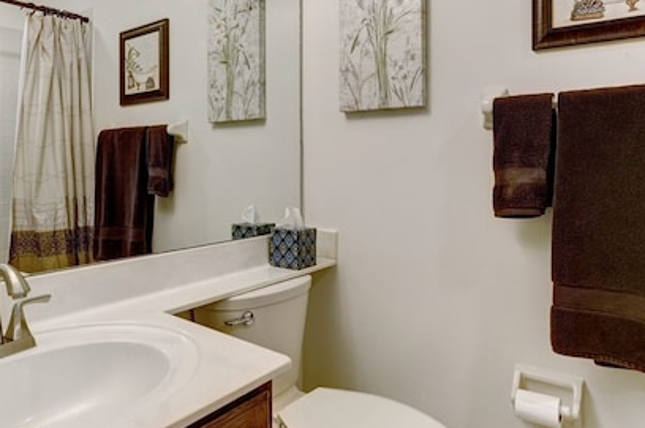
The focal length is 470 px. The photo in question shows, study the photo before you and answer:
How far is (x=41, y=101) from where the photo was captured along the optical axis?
104 cm

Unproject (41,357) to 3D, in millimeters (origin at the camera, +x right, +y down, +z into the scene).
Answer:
(-550, 279, 899)

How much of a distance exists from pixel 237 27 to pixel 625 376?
1503 millimetres

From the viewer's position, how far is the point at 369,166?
1630 mm

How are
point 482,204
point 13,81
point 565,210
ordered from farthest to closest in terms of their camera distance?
point 482,204 > point 565,210 > point 13,81

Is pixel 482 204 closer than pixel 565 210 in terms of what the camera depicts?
No

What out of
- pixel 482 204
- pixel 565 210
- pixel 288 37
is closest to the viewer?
pixel 565 210

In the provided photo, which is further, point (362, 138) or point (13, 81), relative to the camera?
point (362, 138)

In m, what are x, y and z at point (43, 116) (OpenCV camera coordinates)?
(-0.67, -0.23, 1.05)

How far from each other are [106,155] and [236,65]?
0.60 m

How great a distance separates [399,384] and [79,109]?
1.31 m

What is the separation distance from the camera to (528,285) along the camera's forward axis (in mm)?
1403

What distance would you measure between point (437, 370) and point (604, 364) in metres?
0.50

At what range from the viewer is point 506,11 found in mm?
1341

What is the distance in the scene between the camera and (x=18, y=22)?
3.18 ft

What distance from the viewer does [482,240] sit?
4.74 feet

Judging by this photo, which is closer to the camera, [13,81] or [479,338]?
[13,81]

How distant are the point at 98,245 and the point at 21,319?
0.31 metres

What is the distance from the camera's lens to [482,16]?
1.37 metres

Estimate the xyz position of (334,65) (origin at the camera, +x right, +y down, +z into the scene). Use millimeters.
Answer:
(38, -538, 1664)

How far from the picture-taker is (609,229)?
1180 millimetres

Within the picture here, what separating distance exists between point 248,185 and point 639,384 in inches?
47.8

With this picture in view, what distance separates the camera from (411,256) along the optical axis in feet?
5.18
